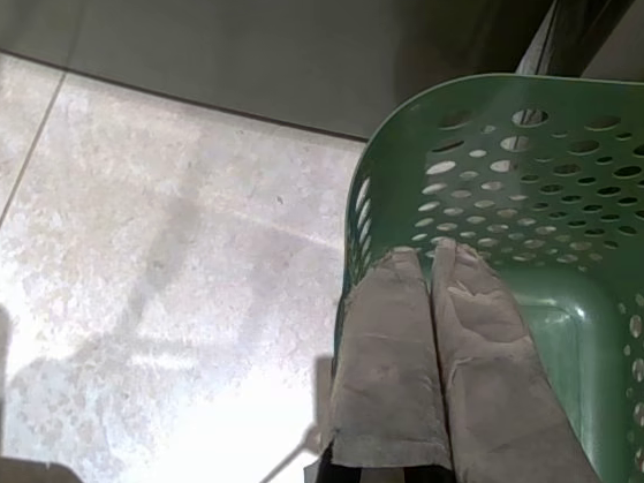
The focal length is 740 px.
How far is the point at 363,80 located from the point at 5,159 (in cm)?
33.8

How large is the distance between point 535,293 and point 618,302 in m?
0.070

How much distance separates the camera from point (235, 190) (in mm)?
678

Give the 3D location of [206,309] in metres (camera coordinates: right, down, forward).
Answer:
(-0.100, 0.060, 0.651)

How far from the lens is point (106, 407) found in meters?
0.627

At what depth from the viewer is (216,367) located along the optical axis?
638 millimetres

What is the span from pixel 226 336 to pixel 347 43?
27.3 cm

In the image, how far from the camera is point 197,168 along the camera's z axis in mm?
683

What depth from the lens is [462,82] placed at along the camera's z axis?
1.135 ft

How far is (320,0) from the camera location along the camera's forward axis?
465mm

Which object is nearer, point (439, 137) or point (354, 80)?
point (439, 137)

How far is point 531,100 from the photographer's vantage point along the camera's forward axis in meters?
0.362

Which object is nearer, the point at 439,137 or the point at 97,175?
the point at 439,137

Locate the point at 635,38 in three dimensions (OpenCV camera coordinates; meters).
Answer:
(0.172, -0.111, 0.403)

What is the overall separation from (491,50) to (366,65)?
0.097 m

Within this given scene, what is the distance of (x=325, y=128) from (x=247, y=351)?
210 millimetres

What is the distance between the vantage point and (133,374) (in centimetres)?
63.5

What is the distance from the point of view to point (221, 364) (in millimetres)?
639

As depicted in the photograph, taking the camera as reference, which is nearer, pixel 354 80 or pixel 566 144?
pixel 566 144

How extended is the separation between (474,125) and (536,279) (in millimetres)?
289

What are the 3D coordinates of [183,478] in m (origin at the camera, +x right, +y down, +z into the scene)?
(-0.116, 0.199, 0.613)
